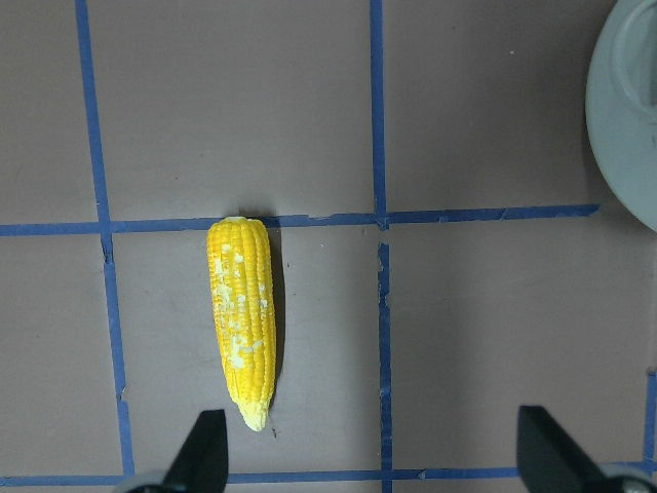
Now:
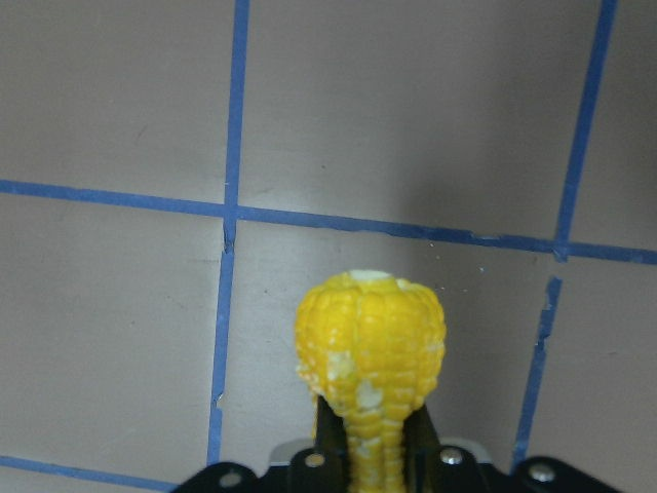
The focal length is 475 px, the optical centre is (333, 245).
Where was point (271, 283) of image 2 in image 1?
[150, 284]
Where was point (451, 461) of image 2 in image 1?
on the gripper
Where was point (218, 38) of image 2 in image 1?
[71, 84]
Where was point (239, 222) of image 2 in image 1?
[114, 235]
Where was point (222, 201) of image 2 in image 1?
[96, 219]
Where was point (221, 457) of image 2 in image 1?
[133, 444]
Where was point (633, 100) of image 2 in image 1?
[414, 90]
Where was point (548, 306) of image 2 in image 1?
[381, 268]
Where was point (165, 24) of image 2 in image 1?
[25, 78]
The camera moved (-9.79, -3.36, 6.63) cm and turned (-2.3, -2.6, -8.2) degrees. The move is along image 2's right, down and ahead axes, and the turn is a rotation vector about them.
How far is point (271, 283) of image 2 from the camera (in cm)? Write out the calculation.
In image 1: (150, 284)
Lens distortion: small
Without the rotation = (150, 284) rotated by (2.3, 2.6, 8.2) degrees = (172, 240)
Parallax in x = 172 - 271 = -99 px
Pixels from centre = 172 - 333 = -161 px
Depth = (focal length * move right - pixels from centre * move ahead) / parallax = (475 * (-9.79) - (-161) * 6.63) / (-99) = (-4650.25 - (-1067.43)) / (-99) = -3582.82 / (-99) = 36.2 cm
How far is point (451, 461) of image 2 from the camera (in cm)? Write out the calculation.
In image 1: it moves with the camera, so can't triangulate
Depth: about 11.4 cm
